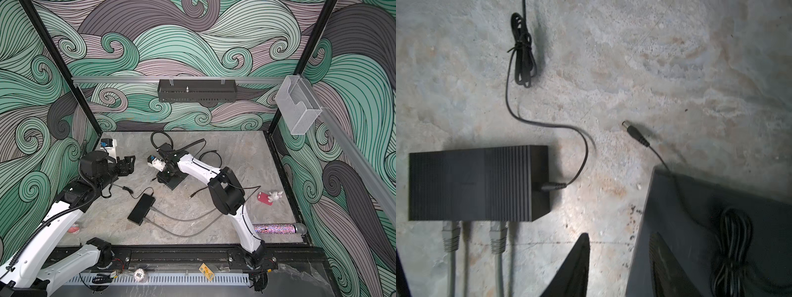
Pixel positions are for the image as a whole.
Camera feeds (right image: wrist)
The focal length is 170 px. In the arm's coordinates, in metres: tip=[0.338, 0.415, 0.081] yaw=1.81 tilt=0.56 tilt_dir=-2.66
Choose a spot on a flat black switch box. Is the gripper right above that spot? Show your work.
Flat black switch box: pixel (760, 231)
Spot straight below the gripper: (627, 206)
Gap right in the picture ≈ 0.101 m
Gap up in the picture ≈ -0.007 m
Picture right, in the arm's axes = (cos(yaw), sin(yaw)) = (cos(1.81), sin(1.81)) = (-0.237, 0.972)
Picture up, in the arm's axes = (-sin(yaw), cos(yaw)) = (-0.972, -0.237)
Move = gap right × picture right + gap up × picture up = 0.101 × (-0.237, 0.972) + (-0.007) × (-0.972, -0.237) = (-0.017, 0.100) m
Target = tip + move = (0.338, 0.415) + (-0.017, 0.100) = (0.321, 0.515) m
Length of the move = √((-0.017)² + 0.100²) = 0.101 m
Lined up (within 0.02 m)? 0.101 ≥ 0.02, so no
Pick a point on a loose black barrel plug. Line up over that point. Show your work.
Loose black barrel plug: pixel (634, 133)
Spot straight below the gripper: (627, 206)
Gap right in the picture ≈ 0.008 m
Gap up in the picture ≈ 0.066 m
Picture right, in the arm's axes = (cos(yaw), sin(yaw)) = (cos(1.81), sin(1.81)) = (-0.237, 0.972)
Picture up, in the arm's axes = (-sin(yaw), cos(yaw)) = (-0.972, -0.237)
Move = gap right × picture right + gap up × picture up = 0.008 × (-0.237, 0.972) + 0.066 × (-0.972, -0.237) = (-0.066, -0.008) m
Target = tip + move = (0.338, 0.415) + (-0.066, -0.008) = (0.272, 0.407) m
Length of the move = √((-0.066)² + (-0.008)²) = 0.066 m
Lined up to begin with (within 0.02 m)? 0.066 ≥ 0.02, so no
